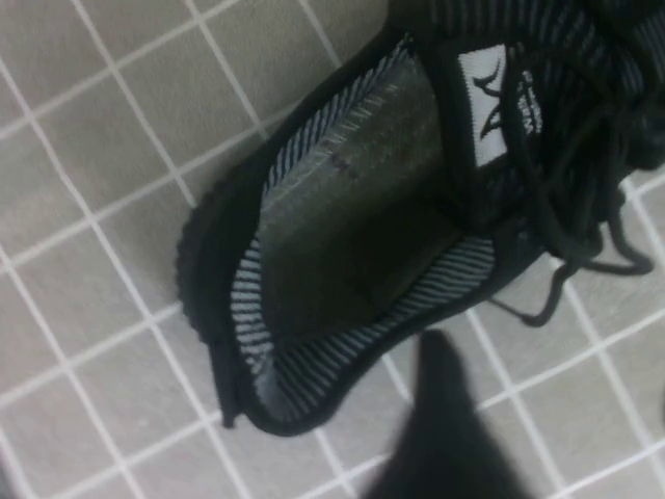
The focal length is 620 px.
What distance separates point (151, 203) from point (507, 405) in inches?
6.62

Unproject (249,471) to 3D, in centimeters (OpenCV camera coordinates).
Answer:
(-3.1, 9.0, 26.3)

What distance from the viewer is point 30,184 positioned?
256mm

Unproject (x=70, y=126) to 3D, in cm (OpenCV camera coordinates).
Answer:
(-10.2, -5.2, 25.4)

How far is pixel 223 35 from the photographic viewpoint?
0.821 feet

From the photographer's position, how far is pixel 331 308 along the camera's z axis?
0.252m

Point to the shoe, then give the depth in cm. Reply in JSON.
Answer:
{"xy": [342, 239], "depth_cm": 25.0}

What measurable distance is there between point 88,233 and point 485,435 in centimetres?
22.1

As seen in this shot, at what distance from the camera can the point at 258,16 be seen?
0.250 meters

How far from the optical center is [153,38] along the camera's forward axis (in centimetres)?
25.0

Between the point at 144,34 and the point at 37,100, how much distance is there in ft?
0.166

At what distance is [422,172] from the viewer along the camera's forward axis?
0.809 ft

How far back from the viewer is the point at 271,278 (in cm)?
25.2

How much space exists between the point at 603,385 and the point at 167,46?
0.733ft

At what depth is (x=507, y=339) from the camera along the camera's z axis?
0.846 ft
